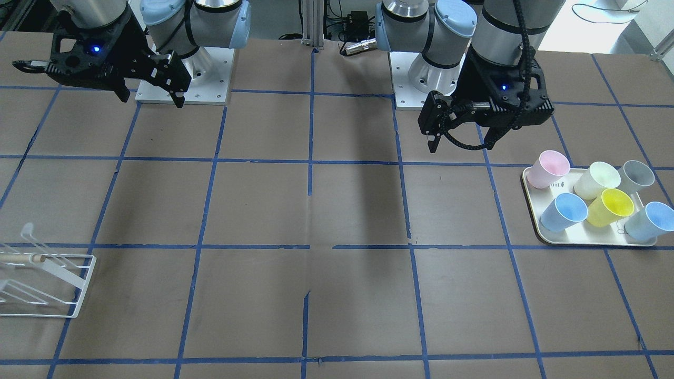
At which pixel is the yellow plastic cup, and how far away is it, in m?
(612, 204), 0.892 m
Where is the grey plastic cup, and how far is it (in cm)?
(634, 175), 93.0 cm
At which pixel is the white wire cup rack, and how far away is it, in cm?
(36, 281), 78.1 cm
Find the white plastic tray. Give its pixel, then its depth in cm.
(561, 217), 84.0 cm
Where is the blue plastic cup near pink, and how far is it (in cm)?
(565, 207), 88.8 cm
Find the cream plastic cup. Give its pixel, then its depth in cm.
(600, 175), 93.3 cm
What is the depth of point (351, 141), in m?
1.01
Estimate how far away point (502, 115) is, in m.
0.41
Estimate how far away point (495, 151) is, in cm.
101.5
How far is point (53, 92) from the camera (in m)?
1.04
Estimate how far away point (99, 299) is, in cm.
77.2
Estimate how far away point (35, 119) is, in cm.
99.4
